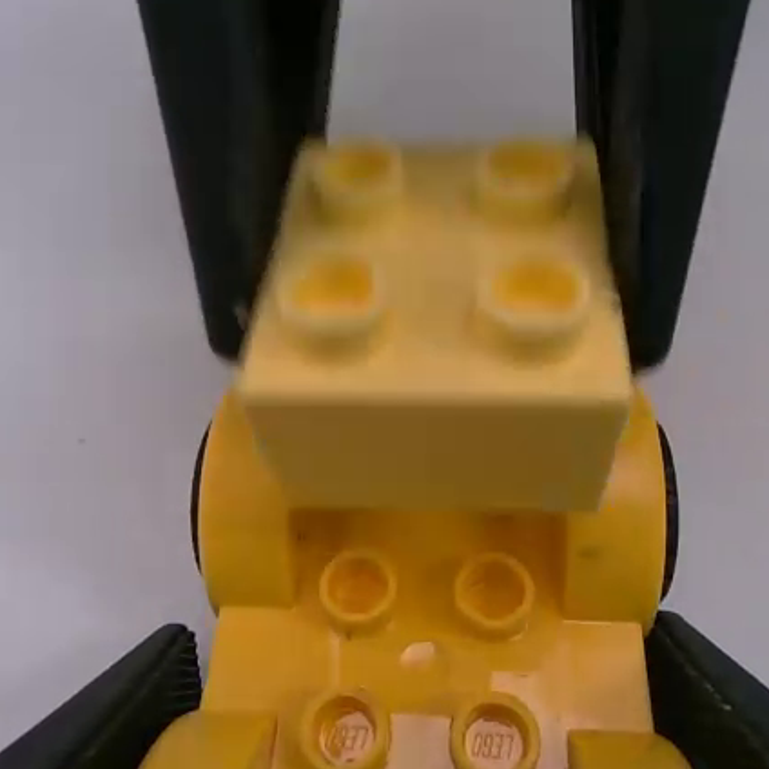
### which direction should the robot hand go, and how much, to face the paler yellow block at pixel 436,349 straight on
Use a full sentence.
The alignment correction needed for the paler yellow block at pixel 436,349 in the tool frame is 1 mm right and 51 mm up.

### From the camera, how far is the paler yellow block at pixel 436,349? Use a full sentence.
Looking through the camera, the paler yellow block at pixel 436,349 is about 57 mm away.

